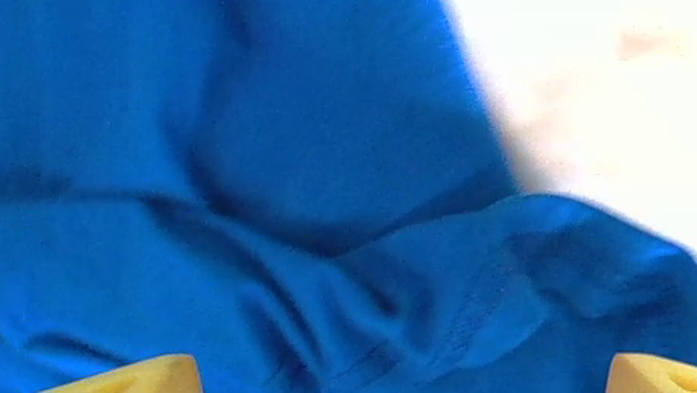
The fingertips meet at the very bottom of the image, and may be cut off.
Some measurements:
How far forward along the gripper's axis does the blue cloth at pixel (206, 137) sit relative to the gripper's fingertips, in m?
0.122 meters
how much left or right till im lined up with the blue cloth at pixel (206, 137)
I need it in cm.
6.8 centimeters left
